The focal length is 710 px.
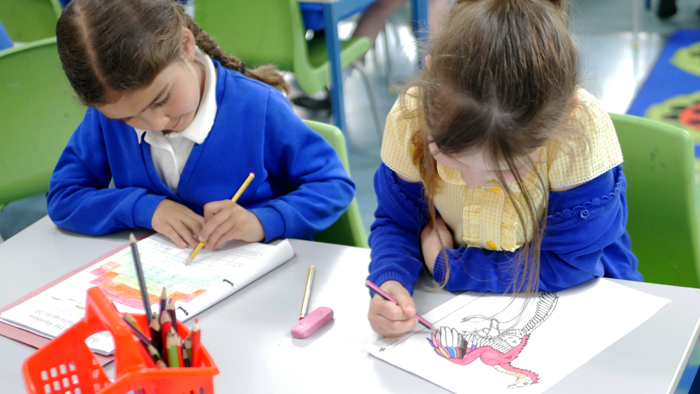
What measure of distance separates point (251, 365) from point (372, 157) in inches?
84.1

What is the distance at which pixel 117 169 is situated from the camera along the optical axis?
1326 millimetres

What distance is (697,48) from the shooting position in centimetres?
360

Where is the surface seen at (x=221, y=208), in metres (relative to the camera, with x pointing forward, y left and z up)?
(1.16, 0.21, -0.02)

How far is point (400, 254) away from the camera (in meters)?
1.01

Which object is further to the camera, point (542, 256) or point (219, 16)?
point (219, 16)

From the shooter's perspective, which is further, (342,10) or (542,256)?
(342,10)

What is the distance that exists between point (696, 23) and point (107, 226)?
377cm

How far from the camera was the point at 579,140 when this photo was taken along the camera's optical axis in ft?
2.93

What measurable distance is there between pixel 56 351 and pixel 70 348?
0.02 metres

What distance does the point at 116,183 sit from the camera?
4.40ft

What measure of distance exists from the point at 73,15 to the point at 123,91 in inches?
5.5

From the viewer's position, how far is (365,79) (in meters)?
3.07

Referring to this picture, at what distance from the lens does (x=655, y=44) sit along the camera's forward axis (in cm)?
371

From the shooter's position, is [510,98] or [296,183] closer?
[510,98]

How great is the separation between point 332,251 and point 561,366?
0.42 metres

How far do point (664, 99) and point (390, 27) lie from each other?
1901mm

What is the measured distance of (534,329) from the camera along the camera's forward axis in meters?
0.88

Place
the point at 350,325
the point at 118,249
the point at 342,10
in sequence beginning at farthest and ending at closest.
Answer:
1. the point at 342,10
2. the point at 118,249
3. the point at 350,325

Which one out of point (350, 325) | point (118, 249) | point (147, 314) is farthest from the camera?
point (118, 249)

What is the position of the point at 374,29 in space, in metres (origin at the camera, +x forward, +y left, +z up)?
(3.29, -0.11, 0.78)

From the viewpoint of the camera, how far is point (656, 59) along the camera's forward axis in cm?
352

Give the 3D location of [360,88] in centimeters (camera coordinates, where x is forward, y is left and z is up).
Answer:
(374, -6, 57)
